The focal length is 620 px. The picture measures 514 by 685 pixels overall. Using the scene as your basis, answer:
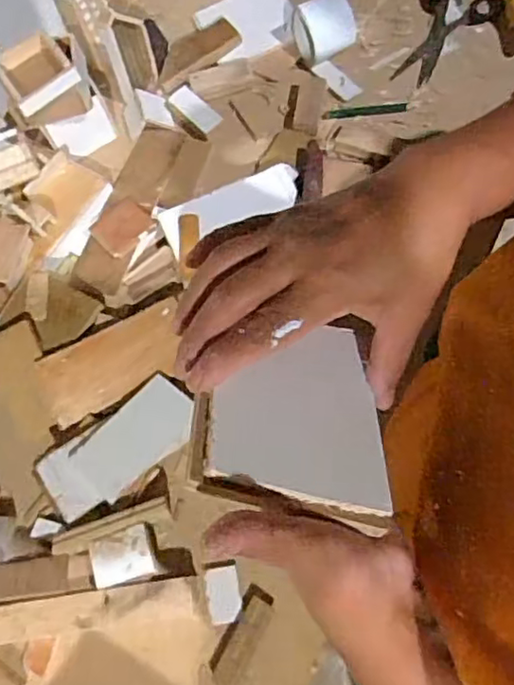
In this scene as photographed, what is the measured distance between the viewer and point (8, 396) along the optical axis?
0.538m

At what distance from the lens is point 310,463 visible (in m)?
0.443

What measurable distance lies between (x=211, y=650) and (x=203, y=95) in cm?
51.3

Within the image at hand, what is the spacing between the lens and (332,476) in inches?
17.38

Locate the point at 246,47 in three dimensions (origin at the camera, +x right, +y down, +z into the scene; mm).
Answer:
(-11, -319, 652)

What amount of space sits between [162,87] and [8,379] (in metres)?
0.349

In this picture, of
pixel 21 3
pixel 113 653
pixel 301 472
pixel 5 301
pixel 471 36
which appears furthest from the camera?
pixel 21 3

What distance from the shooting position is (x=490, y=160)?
321 millimetres

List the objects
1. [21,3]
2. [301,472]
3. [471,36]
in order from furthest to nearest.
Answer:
[21,3] > [471,36] > [301,472]

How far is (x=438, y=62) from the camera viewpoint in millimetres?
622

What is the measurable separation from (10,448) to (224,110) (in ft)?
1.268

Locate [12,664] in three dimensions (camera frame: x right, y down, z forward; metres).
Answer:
(-0.186, 0.245, 0.484)

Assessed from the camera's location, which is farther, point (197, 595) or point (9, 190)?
point (9, 190)

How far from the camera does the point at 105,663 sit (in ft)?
1.603

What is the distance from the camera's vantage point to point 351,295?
293mm

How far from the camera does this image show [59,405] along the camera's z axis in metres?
0.526

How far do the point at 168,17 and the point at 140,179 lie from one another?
24.5cm

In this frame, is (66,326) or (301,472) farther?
(66,326)

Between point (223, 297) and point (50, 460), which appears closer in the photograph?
point (223, 297)

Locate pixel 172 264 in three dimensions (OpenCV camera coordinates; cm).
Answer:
(-7.9, -7.3, 57.3)

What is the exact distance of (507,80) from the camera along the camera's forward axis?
0.607 m

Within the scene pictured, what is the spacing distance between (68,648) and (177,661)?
8.8cm

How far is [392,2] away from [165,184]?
1.097 feet
